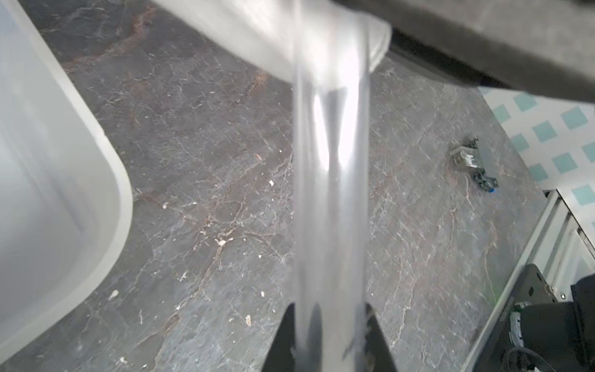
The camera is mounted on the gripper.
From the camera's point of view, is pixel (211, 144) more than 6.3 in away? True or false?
true

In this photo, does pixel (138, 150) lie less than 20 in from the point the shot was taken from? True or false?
true

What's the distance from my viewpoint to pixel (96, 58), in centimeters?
It's 26.1 cm away.

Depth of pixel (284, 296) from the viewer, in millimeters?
That's 280 mm.

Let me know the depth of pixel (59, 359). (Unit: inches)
It's about 8.2 in away.

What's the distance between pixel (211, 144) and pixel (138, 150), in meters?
roughly 0.053 m

